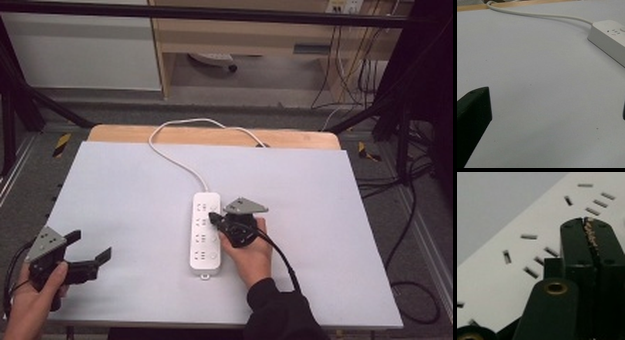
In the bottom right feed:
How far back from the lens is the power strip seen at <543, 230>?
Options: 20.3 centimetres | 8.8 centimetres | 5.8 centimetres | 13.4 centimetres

13.4 centimetres

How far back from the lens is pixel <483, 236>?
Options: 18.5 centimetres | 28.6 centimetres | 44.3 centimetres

18.5 centimetres

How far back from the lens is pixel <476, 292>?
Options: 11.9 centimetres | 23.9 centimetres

11.9 centimetres

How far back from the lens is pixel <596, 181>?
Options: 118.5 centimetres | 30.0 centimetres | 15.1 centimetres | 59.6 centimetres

15.1 centimetres

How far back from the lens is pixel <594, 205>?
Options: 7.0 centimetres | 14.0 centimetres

14.0 centimetres

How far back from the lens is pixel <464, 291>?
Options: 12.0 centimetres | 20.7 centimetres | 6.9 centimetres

12.0 centimetres

